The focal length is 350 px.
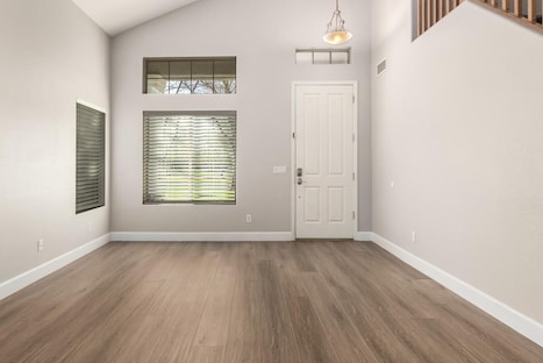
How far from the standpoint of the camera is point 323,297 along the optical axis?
3277mm

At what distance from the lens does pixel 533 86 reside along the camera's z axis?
2.53 metres

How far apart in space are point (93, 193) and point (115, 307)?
266cm

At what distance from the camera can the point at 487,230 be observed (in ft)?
9.99

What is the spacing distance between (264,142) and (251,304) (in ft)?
10.1

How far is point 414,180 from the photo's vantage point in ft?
14.1

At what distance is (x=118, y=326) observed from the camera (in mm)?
2557

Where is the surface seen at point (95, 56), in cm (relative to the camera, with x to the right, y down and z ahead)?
(-258, -183, 486)

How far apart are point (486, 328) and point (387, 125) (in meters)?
3.02

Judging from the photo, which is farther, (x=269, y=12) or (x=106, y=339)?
(x=269, y=12)

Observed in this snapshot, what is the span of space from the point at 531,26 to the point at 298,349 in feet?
8.90

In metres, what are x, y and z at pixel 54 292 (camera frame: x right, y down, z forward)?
(-2.05, 1.04, 3.21)

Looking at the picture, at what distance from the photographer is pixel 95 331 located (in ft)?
8.11

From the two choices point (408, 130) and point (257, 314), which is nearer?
point (257, 314)

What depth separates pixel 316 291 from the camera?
3428 mm

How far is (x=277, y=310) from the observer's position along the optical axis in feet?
9.64

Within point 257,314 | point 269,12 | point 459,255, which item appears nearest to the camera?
point 257,314

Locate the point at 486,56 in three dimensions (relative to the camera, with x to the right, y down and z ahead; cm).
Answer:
(174, -103, 297)

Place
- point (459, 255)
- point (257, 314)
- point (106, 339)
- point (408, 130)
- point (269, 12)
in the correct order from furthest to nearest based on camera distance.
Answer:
point (269, 12)
point (408, 130)
point (459, 255)
point (257, 314)
point (106, 339)

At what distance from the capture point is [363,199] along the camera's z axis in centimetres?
579

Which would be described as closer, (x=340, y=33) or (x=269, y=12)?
(x=340, y=33)

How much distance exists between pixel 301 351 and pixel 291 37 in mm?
4785

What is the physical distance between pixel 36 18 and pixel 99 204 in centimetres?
270
